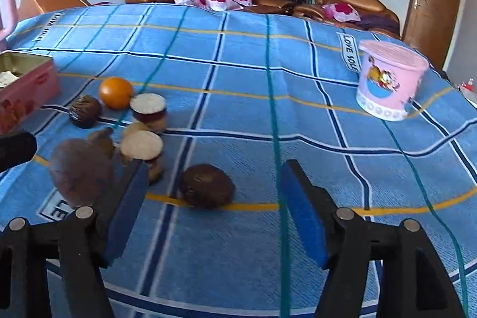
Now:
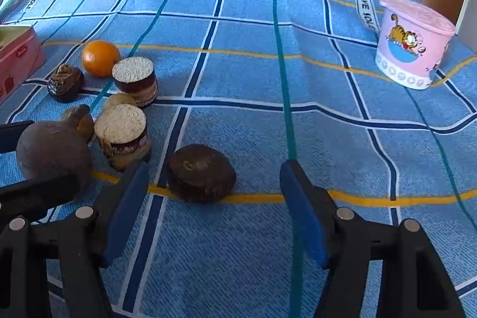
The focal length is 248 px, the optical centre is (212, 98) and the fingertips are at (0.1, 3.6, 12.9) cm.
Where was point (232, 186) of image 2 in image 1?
[232, 197]
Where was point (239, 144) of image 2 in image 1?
[236, 166]
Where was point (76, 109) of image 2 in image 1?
[102, 132]
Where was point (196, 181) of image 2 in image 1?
[203, 191]
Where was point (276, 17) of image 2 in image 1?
[268, 62]
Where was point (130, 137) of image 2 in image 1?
[150, 155]
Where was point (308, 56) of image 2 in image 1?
[295, 96]
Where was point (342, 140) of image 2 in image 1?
[322, 164]
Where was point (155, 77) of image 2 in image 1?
[165, 111]
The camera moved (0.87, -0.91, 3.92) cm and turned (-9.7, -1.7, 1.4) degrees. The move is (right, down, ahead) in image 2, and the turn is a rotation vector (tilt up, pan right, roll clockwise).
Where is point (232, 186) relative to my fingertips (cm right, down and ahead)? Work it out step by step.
In image 1: (232, 197)
Lens distortion: too large to triangulate
Estimated depth ≈ 12.5 cm
Right of the camera ≈ 1.0 cm
Down from the camera ≈ 4.6 cm
Offset = (right, down, depth) - fingertips = (1.0, 4.6, 12.5) - (0.1, 3.6, 12.9) = (0.9, 1.0, -0.4) cm
Between the fingers? yes
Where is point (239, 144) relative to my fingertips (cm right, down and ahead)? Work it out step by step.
In image 1: (236, 166)
Lens distortion: too large to triangulate
Estimated depth ≈ 15.8 cm
Right of the camera = (x - centre x) * depth / focal length = (239 - 212) * 15.8 / 248 = 1.7 cm
Down from the camera = (y - centre y) * depth / focal length = (144 - 98) * 15.8 / 248 = 2.9 cm
Offset = (right, down, depth) - fingertips = (1.7, 2.9, 15.8) - (0.1, 3.6, 12.9) = (1.6, -0.7, 2.9) cm
Between the fingers? no
